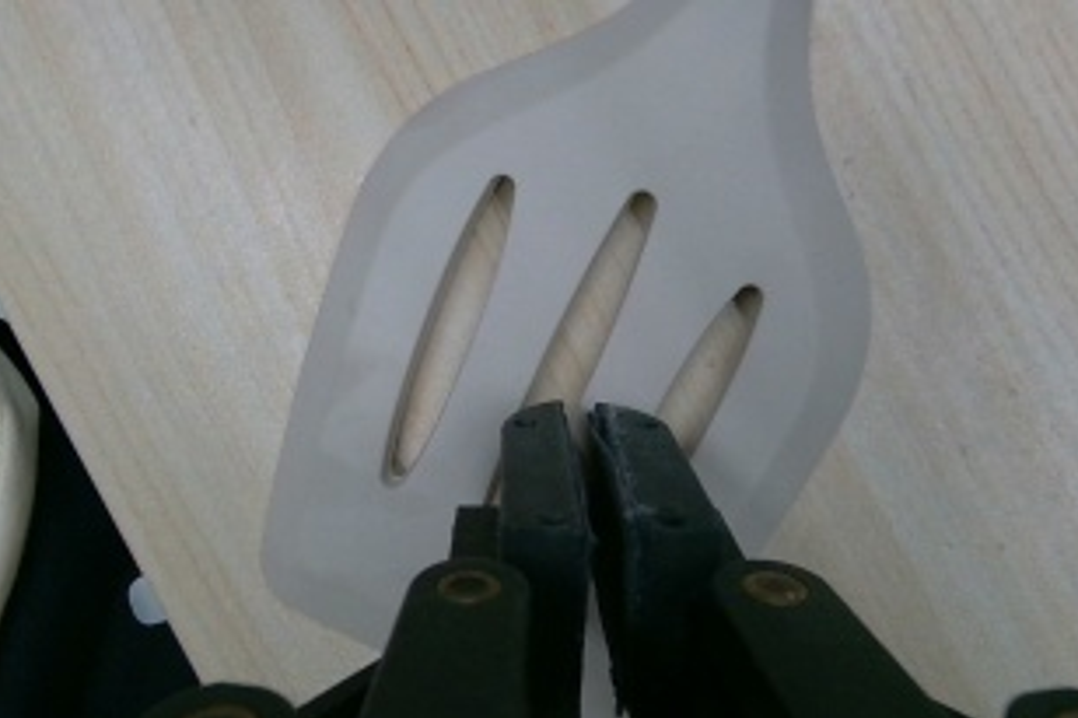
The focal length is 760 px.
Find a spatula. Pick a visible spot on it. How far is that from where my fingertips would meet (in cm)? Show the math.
Where the fingertips would meet: at (573, 464), depth ≈ 11.2 cm
Spatula: at (600, 253), depth ≈ 11.3 cm
Forward = object depth - fingertip depth = 11.3 - 11.2 = 0.1 cm
Right of the fingertips ≈ 0.4 cm
Down from the fingertips ≈ -3.1 cm
Distance = √(forward² + right² + down²) = √(0.1² + 0.4² + (-3.1)²) = 3.1 cm
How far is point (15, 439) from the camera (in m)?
0.157
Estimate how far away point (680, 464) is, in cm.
8.2
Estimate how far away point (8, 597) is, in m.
0.159
